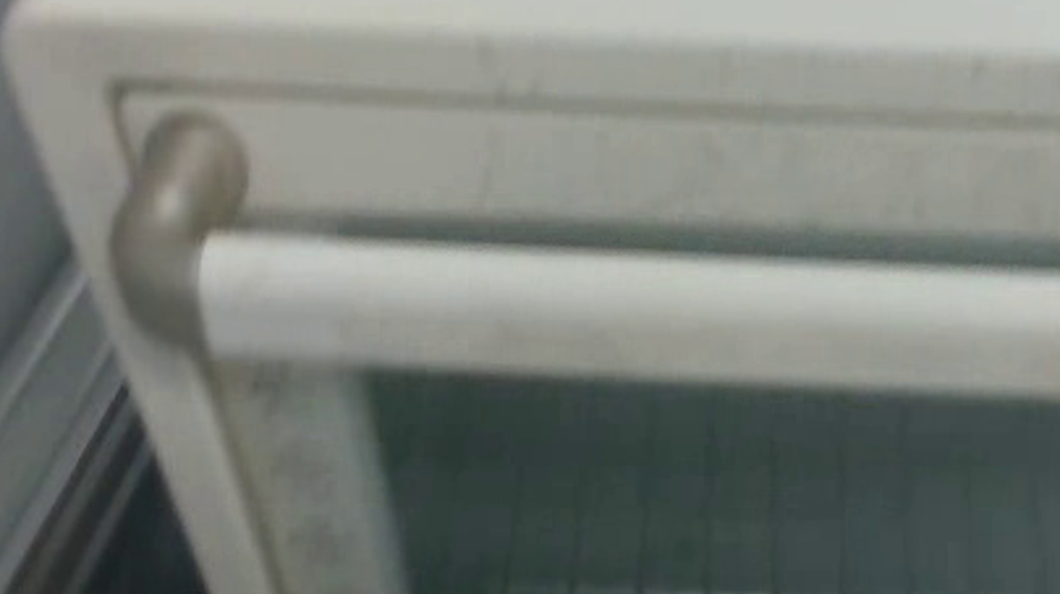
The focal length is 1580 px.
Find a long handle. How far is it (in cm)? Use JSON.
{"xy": [862, 320], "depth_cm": 30.7}
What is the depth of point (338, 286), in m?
0.301
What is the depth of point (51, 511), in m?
0.717
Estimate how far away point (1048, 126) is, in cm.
31.7
